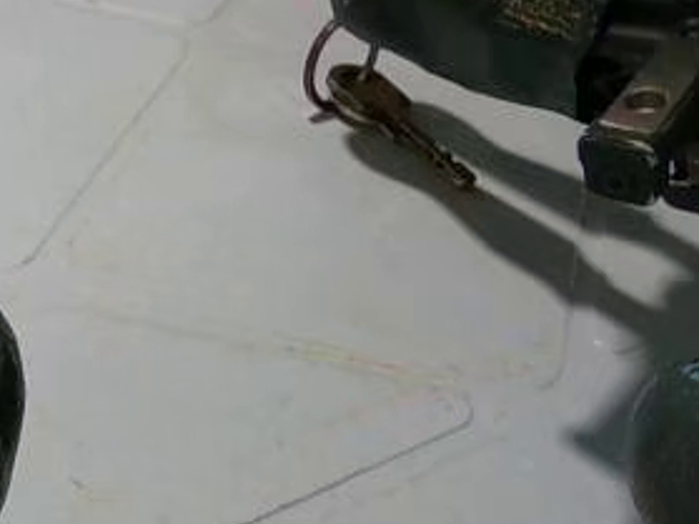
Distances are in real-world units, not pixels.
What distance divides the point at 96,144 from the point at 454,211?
0.08 metres

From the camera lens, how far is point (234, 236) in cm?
21.6

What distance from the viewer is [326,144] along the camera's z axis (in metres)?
0.25

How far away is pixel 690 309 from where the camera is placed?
0.23m

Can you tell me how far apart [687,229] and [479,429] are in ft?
0.30

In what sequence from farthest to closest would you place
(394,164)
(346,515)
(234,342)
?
1. (394,164)
2. (234,342)
3. (346,515)

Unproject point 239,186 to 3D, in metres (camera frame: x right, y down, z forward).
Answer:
(-0.025, -0.017, 0.228)

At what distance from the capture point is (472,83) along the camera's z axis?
0.21 meters

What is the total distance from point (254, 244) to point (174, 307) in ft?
0.09

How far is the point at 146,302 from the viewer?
196 millimetres

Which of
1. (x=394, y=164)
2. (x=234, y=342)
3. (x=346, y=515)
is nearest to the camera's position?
(x=346, y=515)

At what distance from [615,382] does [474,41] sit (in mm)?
74

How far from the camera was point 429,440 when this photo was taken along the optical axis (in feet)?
0.62

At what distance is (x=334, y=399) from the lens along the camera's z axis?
0.19 metres

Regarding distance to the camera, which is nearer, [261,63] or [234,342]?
[234,342]

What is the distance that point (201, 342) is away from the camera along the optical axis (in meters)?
0.19

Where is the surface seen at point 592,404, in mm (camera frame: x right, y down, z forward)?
(48, 28, 204)

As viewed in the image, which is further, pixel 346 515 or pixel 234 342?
pixel 234 342

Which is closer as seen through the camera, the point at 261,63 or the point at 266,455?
the point at 266,455

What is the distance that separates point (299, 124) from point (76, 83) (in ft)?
0.18

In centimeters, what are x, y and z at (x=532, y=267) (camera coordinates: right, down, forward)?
(4.0, 0.1, 23.1)

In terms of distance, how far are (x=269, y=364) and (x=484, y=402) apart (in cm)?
4.2

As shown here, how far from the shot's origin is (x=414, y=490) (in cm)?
17.9
